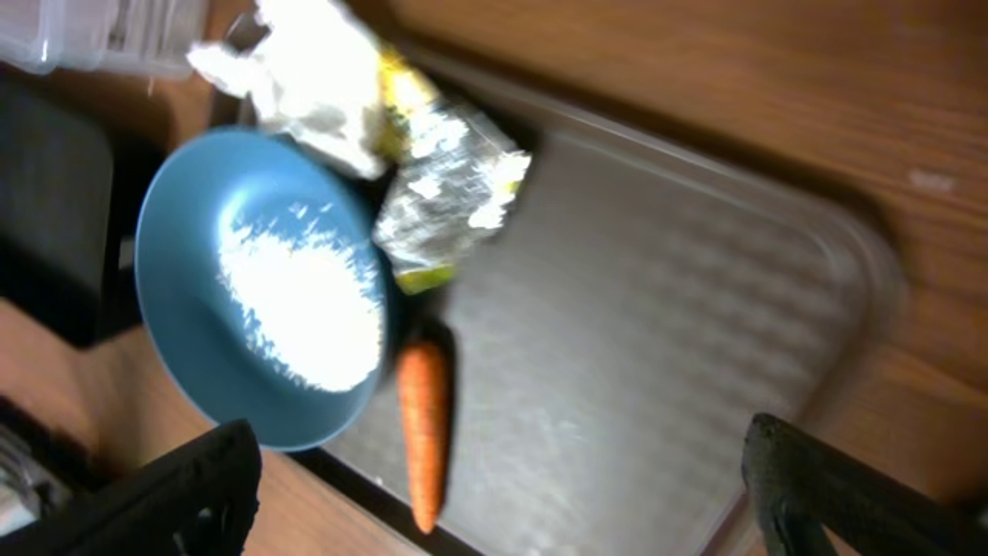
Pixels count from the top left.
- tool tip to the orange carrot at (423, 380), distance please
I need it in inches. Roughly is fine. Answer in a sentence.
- I estimate 8 inches.
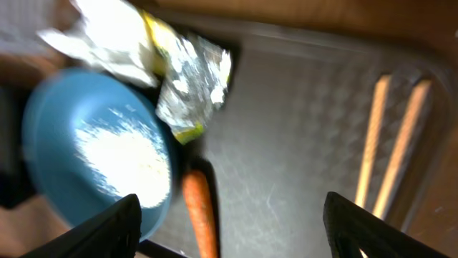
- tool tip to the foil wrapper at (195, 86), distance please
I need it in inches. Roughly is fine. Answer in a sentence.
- I estimate 6 inches.
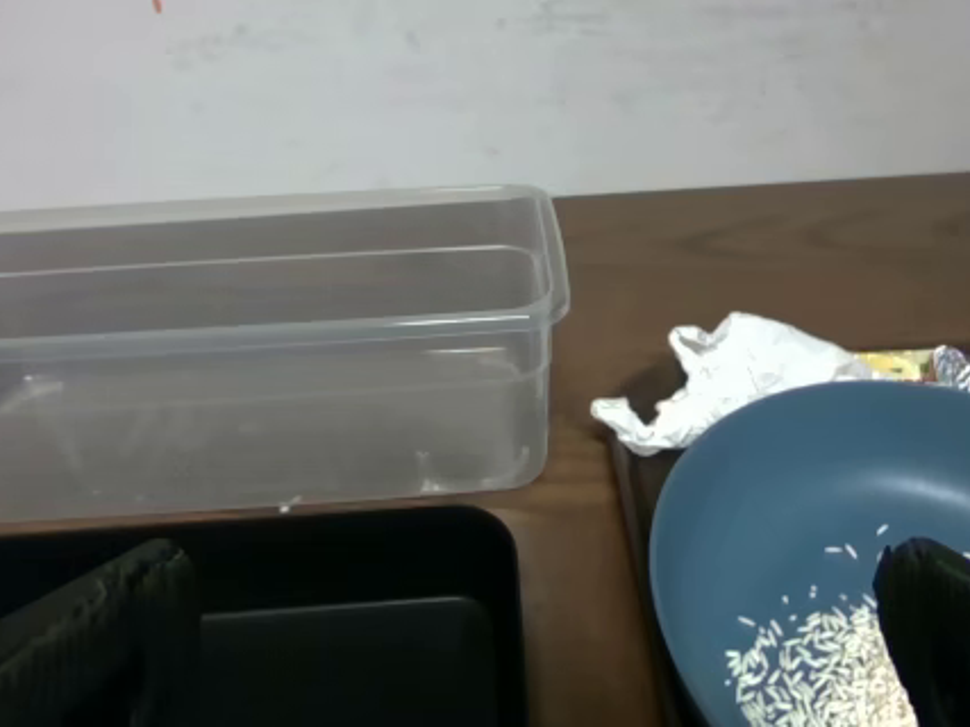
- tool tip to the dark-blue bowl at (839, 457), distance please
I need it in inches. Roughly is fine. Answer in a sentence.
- I estimate 10 inches.
